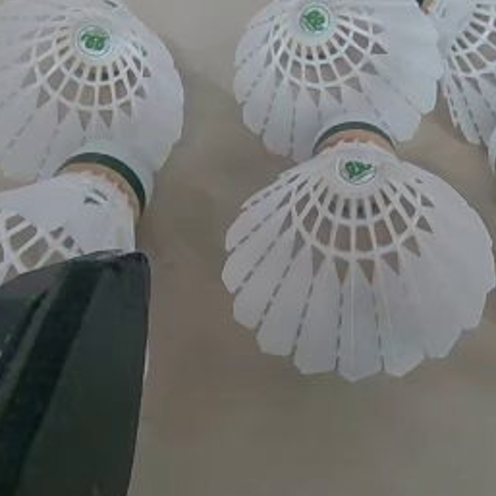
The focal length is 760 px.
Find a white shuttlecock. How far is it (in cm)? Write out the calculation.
Location: (342, 45)
Endpoints: (235, 83), (437, 42)
Apparent span = √((437 - 235)² + (83 - 42)²) = 206 px
Actual span ≈ 6.4 cm
Distance from the camera = focal length × actual span / apparent span = 760 × 6.4 / 206 = 23.6 cm
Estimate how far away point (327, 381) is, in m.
0.185
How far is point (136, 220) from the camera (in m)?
0.211
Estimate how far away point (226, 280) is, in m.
0.190
